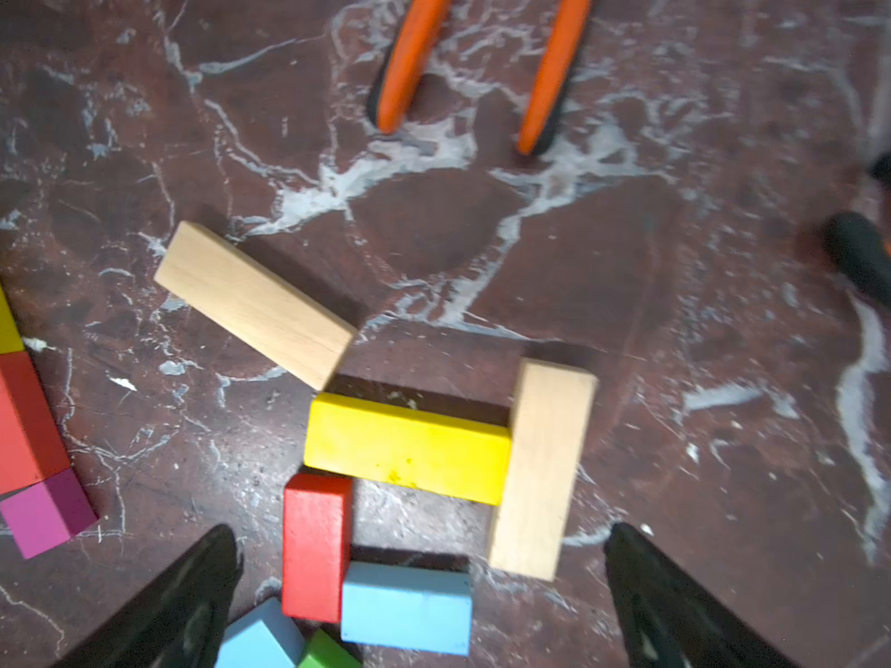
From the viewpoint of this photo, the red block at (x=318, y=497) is 0.173 meters away.
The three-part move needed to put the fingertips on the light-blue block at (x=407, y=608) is 0.006 meters left, 0.100 meters down and 0.039 meters forward.
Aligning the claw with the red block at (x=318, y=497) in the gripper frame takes 0.048 meters left and 0.055 meters down.
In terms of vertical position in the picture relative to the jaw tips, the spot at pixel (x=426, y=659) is further down.
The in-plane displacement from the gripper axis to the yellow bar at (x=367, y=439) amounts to 0.025 meters left and 0.030 meters down.
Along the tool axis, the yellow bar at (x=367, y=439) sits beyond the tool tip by 0.068 meters.
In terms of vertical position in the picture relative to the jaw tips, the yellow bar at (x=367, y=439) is further up.
